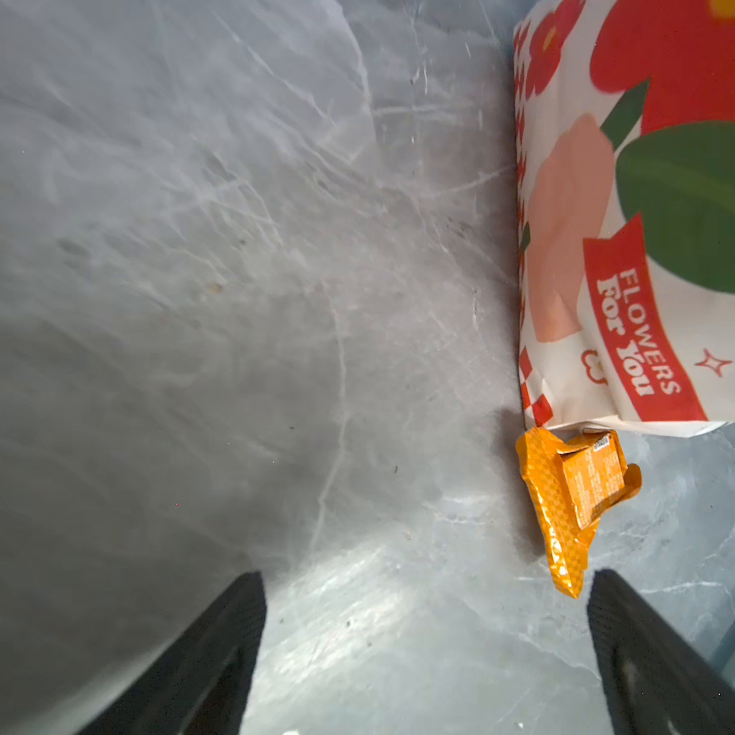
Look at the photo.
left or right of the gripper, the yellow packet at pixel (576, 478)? Right, I think.
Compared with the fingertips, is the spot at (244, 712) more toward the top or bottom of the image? The spot at (244, 712) is closer to the bottom edge than the fingertips.
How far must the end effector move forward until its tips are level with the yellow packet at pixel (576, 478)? Close to 87 mm.
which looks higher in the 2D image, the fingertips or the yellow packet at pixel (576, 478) In the 2D image, the yellow packet at pixel (576, 478) appears higher than the fingertips.
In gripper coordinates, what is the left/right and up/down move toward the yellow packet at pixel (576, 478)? Shift 71 mm right and 45 mm down.
